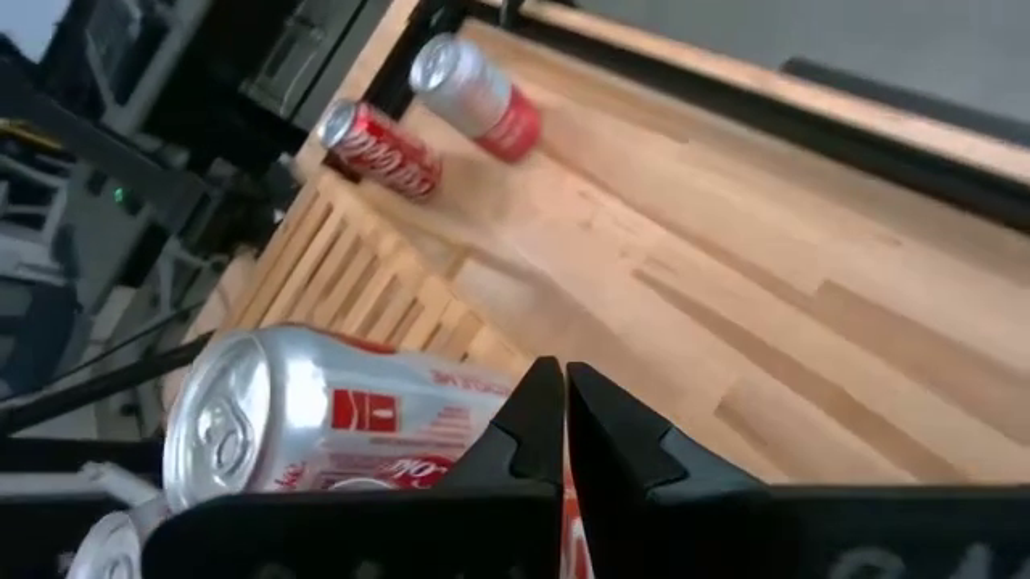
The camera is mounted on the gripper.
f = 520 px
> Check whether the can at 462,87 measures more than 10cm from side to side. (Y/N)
N
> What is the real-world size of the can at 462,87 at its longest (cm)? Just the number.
12.9
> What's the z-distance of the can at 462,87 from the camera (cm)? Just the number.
42.9
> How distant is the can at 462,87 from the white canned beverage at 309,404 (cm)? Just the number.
35.1
